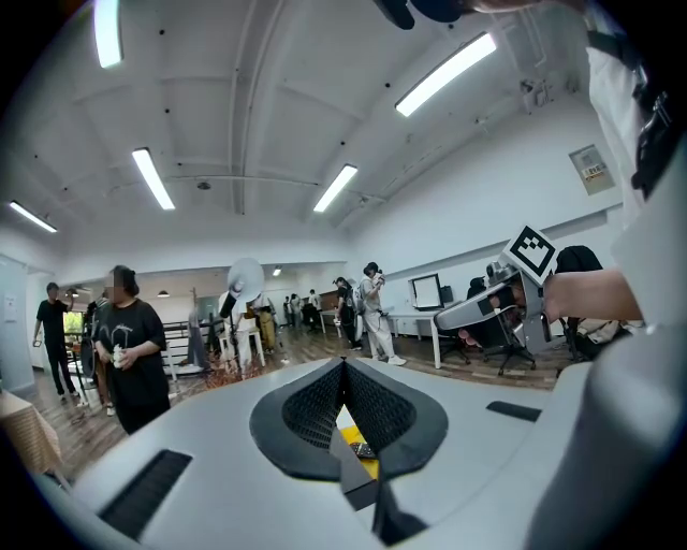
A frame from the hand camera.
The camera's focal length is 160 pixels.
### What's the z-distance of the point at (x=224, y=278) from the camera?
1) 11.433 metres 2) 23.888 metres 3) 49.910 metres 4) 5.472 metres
4

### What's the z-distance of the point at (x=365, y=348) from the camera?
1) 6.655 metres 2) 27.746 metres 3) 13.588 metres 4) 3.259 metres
4

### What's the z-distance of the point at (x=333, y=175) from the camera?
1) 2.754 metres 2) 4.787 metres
1

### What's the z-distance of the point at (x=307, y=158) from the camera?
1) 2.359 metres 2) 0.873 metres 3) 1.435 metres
1

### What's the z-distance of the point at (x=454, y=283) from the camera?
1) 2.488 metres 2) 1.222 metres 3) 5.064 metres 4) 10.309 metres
1

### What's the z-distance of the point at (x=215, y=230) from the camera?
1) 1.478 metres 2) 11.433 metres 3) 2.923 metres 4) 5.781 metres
3

